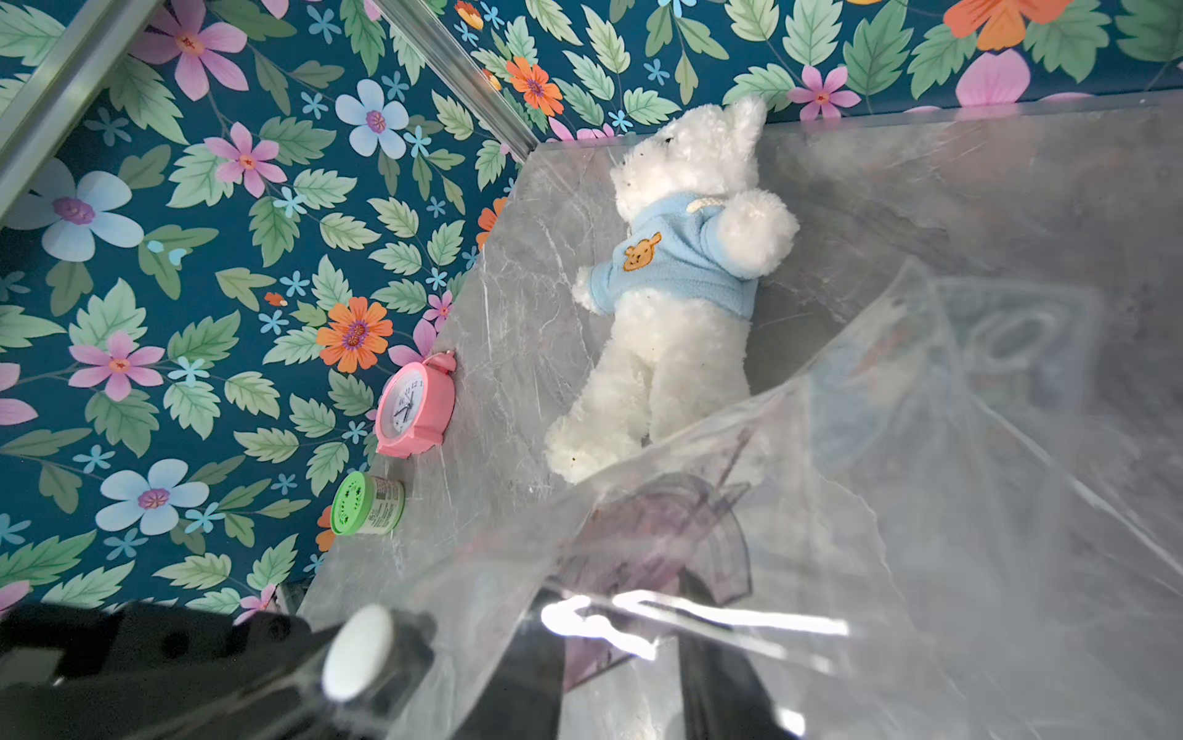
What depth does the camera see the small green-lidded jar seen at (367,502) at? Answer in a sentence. The distance between the lens and the small green-lidded jar seen at (367,502) is 48.6 centimeters.
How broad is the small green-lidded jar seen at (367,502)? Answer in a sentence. To fit around the small green-lidded jar seen at (367,502), the fingers should spread 8.4 centimeters.
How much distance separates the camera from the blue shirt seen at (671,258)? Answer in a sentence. From the lens, the blue shirt seen at (671,258) is about 29.7 centimeters away.
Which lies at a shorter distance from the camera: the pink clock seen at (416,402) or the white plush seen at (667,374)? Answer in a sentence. Between the pink clock seen at (416,402) and the white plush seen at (667,374), the one that comes first in depth is the white plush.
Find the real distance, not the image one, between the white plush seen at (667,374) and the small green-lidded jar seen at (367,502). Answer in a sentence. The vector from the white plush seen at (667,374) to the small green-lidded jar seen at (367,502) has a length of 41.2 centimeters.
